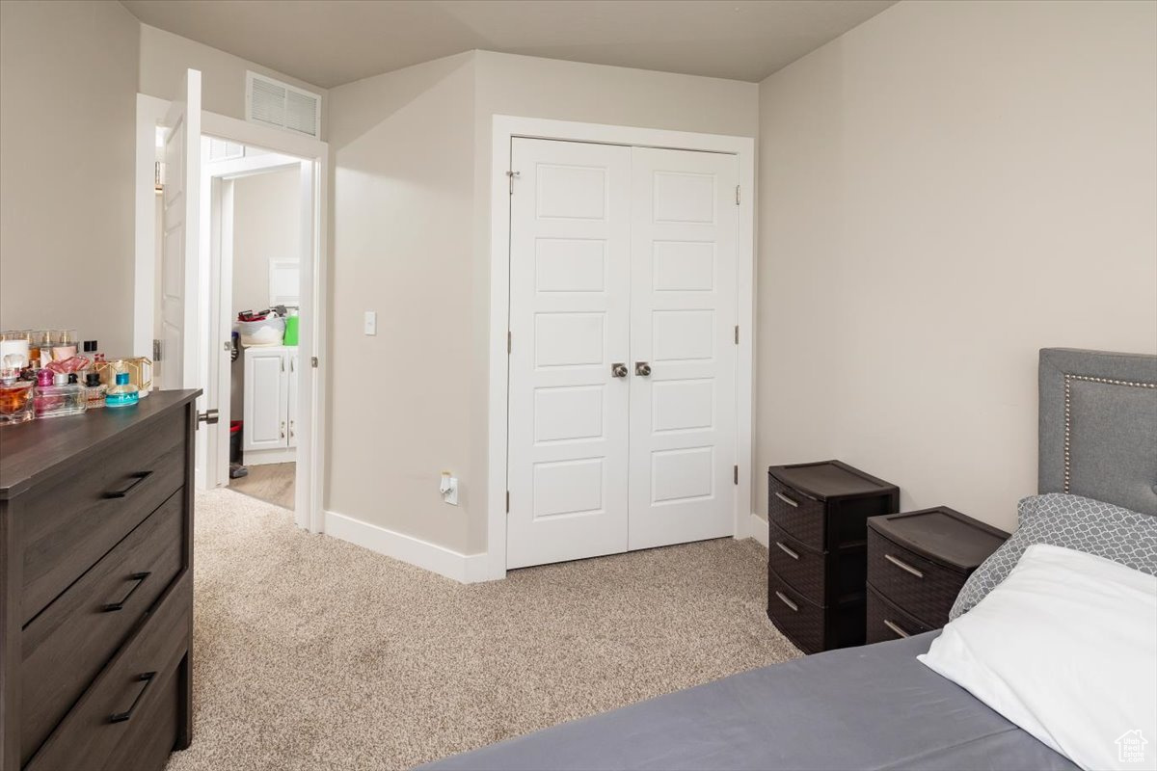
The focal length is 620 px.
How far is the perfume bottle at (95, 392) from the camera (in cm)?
155.8
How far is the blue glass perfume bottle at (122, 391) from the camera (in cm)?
156.8
